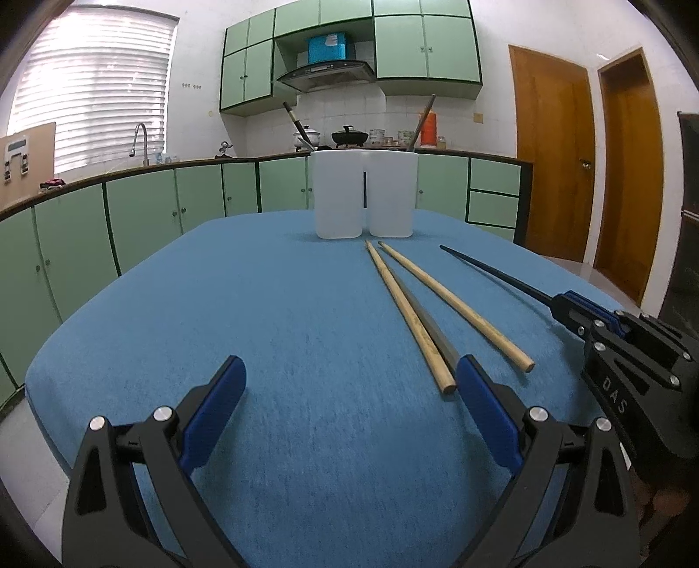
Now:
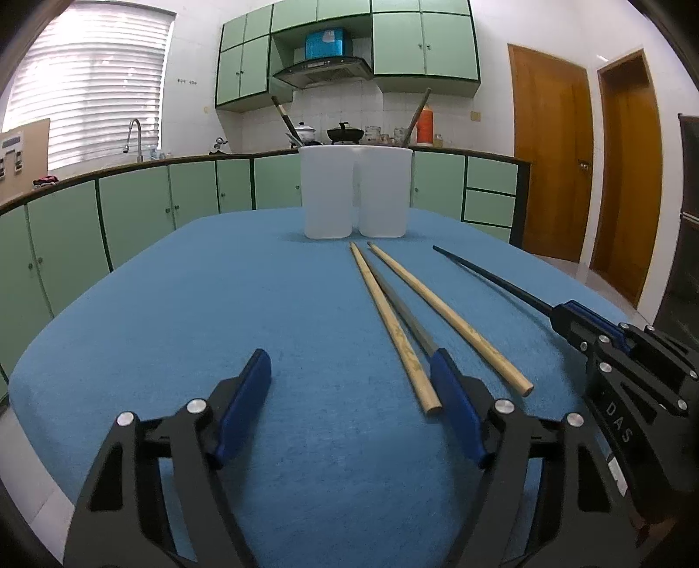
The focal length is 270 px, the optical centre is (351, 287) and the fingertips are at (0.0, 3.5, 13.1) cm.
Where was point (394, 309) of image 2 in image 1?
[408, 301]
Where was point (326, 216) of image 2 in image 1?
[337, 218]
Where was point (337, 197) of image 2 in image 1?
[348, 199]
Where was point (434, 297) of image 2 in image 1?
[442, 288]
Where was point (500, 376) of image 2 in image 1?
[502, 353]
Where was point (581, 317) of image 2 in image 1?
[578, 305]
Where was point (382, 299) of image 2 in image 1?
[399, 292]
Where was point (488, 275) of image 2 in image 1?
[491, 269]
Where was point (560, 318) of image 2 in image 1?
[559, 307]
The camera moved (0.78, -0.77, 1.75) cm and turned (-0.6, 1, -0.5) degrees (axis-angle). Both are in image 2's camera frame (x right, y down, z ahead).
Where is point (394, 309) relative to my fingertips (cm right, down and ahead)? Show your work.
Match in image 1: (408, 301)
Lens distortion: too large to triangulate
Estimated depth: about 18.0 cm
Right of the camera = (x - centre x) * depth / focal length = (394 - 351) * 18.0 / 270 = 2.9 cm
Down from the camera = (y - centre y) * depth / focal length = (309 - 287) * 18.0 / 270 = 1.5 cm
From the fingertips = (right, down, depth) - fingertips = (2.9, 1.5, 18.0) - (0.0, 3.5, 13.1) = (2.9, -2.0, 4.9) cm
Between the fingers? no
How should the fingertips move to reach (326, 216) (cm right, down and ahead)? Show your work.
Match in image 1: (337, 218)
Lens distortion: small
Corrected for the turn = (337, 218) rotated by (0.6, -1, 0.5) degrees = (333, 215)
Disparity in x = 333 - 326 = 7 px, too small to triangulate
Estimated depth: about 34.1 cm
Right of the camera: about -3.3 cm
Down from the camera: about -9.2 cm
From the fingertips = (right, down, depth) - fingertips = (-3.3, -9.2, 34.1) - (0.0, 3.5, 13.1) = (-3.3, -12.7, 21.0) cm
Between the fingers? no
